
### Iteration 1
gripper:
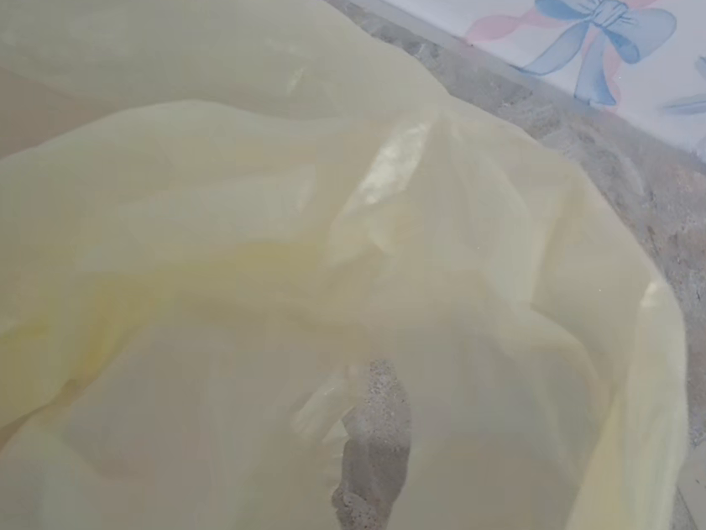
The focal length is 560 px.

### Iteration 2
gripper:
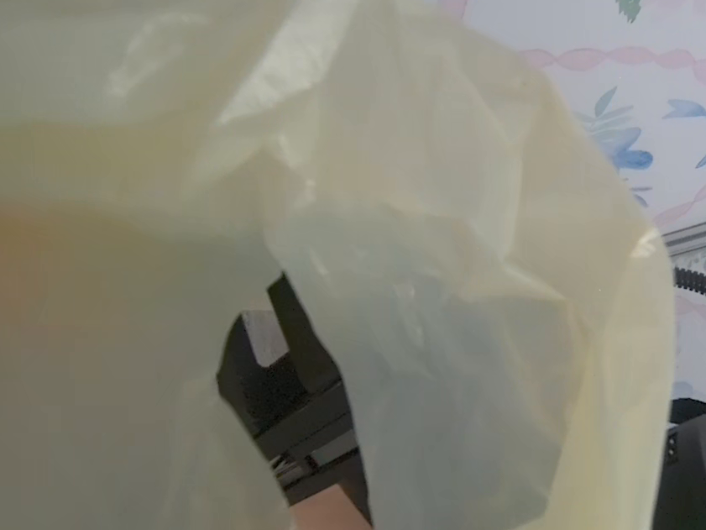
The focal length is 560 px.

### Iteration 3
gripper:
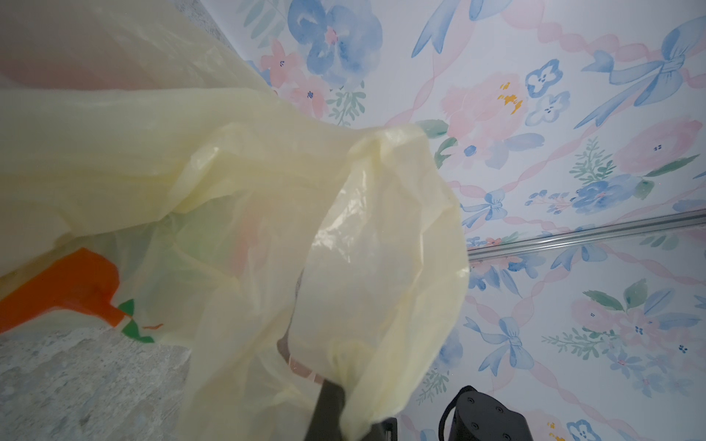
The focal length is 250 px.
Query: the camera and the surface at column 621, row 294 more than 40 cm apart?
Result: yep
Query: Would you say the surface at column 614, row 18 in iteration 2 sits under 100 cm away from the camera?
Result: yep
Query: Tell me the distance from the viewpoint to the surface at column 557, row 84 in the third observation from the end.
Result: 54 cm
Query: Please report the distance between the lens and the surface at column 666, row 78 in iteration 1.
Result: 52 cm
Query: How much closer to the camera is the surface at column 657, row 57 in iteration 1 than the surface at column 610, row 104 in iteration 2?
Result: 10 cm
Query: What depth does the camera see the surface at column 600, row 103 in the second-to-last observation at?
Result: 60 cm
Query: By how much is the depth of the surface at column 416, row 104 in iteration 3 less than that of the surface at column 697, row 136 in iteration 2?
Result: 14 cm
